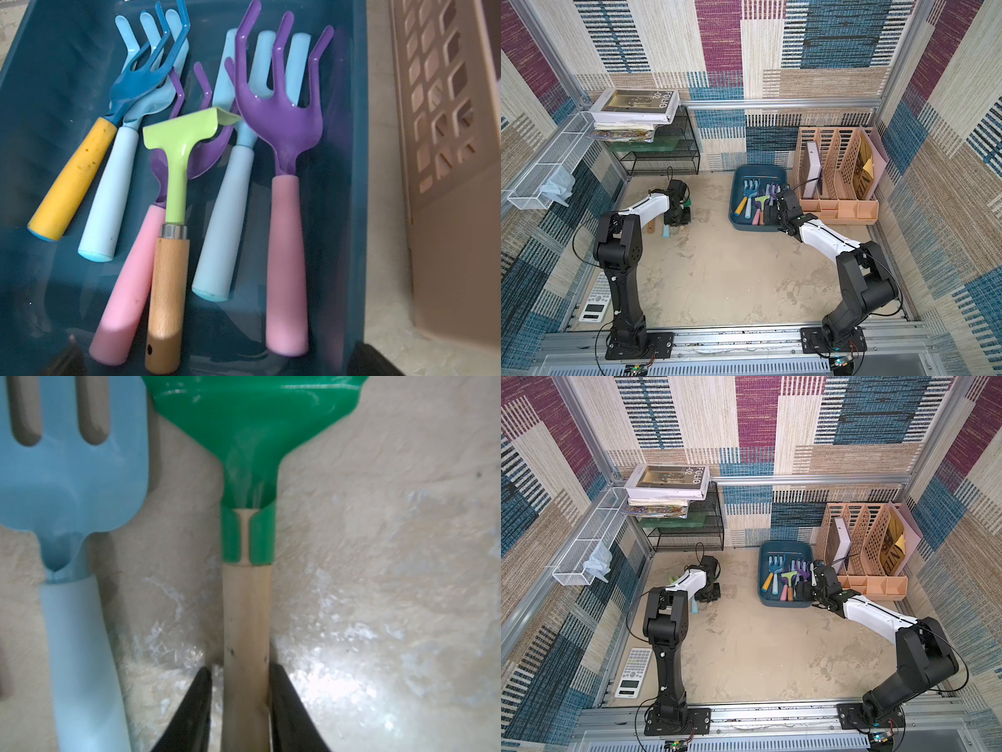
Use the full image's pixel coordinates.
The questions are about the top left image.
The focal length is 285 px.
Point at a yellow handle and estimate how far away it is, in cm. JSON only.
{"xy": [81, 172], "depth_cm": 23.4}
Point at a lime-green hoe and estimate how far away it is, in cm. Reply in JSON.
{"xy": [177, 164], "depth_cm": 19.5}
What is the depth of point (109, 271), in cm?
22.5
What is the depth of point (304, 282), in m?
0.180
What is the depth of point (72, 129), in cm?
26.2
